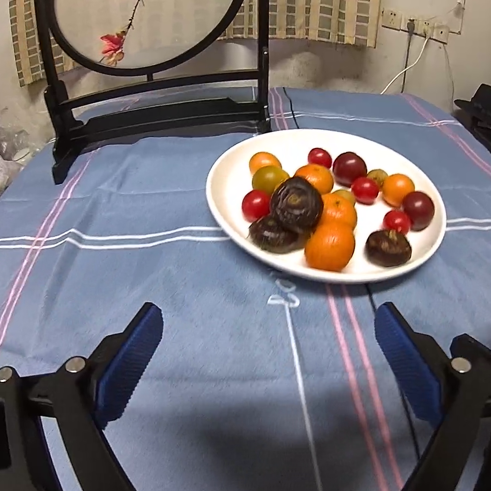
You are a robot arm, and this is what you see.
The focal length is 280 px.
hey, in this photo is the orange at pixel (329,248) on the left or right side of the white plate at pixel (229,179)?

right

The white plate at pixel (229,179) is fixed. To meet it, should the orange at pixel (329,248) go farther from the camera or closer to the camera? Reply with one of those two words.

farther

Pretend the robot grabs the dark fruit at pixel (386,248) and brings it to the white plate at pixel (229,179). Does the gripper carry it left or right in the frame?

left

